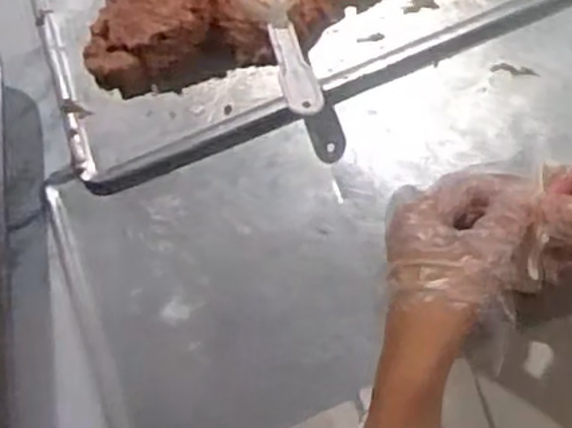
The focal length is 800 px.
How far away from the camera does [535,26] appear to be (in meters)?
0.55

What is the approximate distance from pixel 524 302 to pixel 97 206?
31.5cm

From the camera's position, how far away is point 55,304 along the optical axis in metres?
0.62

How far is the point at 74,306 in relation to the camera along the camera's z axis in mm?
609

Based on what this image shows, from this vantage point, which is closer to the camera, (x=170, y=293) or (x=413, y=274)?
(x=413, y=274)

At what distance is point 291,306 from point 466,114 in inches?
7.12

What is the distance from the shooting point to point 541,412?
19.27 inches

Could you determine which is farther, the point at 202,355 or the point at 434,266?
the point at 202,355

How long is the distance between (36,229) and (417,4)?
0.32 m

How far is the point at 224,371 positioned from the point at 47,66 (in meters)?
0.27

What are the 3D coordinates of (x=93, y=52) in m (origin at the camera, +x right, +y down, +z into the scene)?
(-0.135, -0.116, 0.637)

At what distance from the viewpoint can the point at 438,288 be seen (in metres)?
0.41

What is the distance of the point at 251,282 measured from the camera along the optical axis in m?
0.58

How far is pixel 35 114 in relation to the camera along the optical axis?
66.1 cm

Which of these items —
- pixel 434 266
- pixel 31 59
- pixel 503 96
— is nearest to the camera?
pixel 434 266

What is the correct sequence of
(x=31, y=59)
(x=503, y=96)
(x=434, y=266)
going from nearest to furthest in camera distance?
(x=434, y=266) → (x=503, y=96) → (x=31, y=59)

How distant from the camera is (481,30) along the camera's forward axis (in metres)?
0.56

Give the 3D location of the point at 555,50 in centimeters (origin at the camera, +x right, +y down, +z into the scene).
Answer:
(18.6, -11.5, 53.9)

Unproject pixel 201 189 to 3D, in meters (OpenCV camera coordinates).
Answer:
(-0.057, -0.017, 0.605)

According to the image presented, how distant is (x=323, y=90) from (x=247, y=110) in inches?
2.30

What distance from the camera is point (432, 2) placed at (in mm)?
578

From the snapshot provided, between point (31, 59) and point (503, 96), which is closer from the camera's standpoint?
point (503, 96)

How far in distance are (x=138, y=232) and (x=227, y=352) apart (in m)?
0.11
